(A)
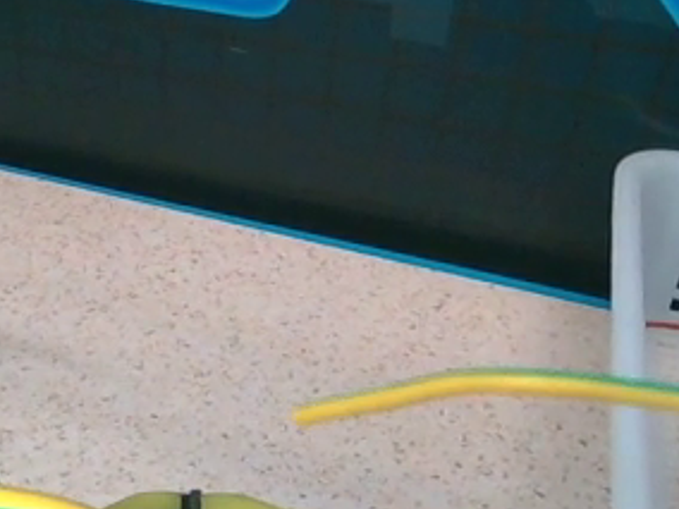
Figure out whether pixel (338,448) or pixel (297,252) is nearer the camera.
Pixel (338,448).
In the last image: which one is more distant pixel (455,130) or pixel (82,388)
Pixel (455,130).
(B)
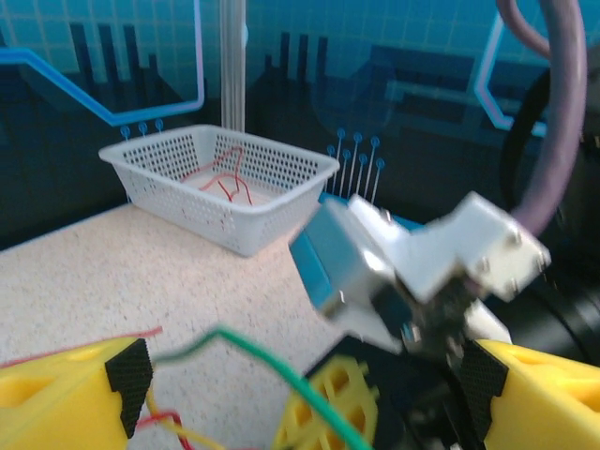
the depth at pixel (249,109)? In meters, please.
0.832 meters.
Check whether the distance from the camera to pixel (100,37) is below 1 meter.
Yes.
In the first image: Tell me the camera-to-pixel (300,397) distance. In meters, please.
0.522 meters.
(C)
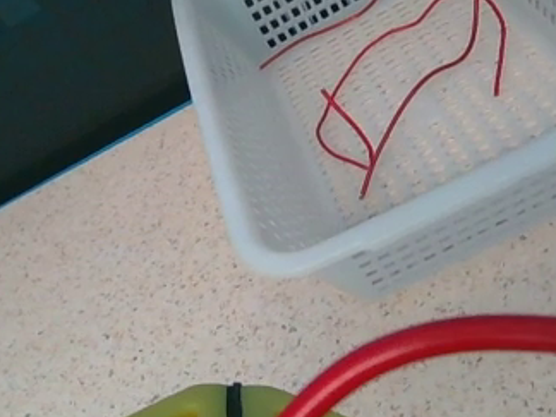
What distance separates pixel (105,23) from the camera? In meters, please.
0.579 meters.
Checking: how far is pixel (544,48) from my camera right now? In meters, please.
0.466 meters.
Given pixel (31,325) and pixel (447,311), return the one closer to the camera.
Pixel (447,311).
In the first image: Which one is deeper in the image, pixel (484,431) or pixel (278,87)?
Pixel (278,87).
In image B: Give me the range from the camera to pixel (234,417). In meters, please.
0.333 meters.
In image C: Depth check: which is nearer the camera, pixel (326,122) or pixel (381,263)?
Pixel (381,263).
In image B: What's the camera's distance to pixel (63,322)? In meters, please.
0.415 meters.
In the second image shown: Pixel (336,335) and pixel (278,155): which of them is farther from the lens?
Pixel (278,155).
